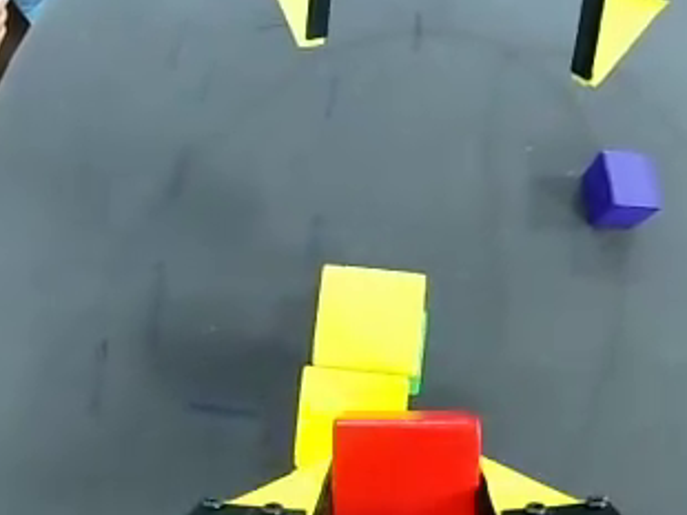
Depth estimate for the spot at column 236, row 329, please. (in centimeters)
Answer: Looks like 22.7 centimeters.
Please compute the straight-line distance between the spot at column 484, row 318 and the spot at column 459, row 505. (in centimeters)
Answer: It comes to 14.1 centimeters.
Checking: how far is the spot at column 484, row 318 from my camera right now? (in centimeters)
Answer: The spot at column 484, row 318 sits about 21.7 centimeters away.
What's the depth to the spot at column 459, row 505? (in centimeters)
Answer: Around 8.5 centimeters.
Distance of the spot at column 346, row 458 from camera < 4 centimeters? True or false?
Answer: False
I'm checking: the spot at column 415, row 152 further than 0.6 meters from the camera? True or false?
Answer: False
